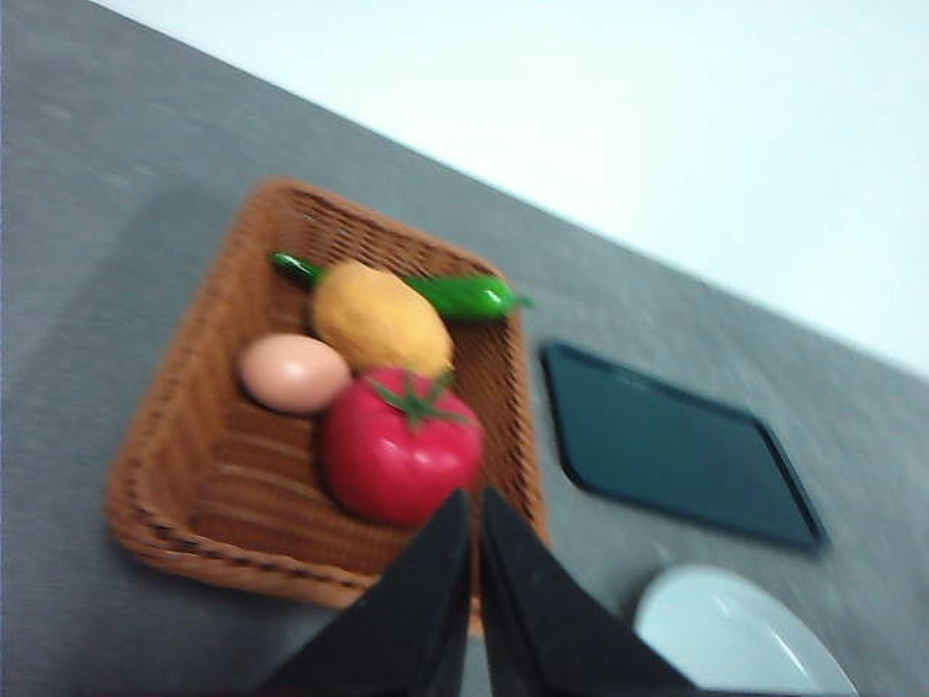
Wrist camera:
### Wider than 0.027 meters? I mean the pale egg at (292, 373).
Yes

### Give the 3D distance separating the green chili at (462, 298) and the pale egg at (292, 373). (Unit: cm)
14.2

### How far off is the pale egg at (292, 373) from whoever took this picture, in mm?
352

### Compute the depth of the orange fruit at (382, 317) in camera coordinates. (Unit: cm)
39.0

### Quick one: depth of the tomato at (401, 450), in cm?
30.9

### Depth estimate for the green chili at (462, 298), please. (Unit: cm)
45.3

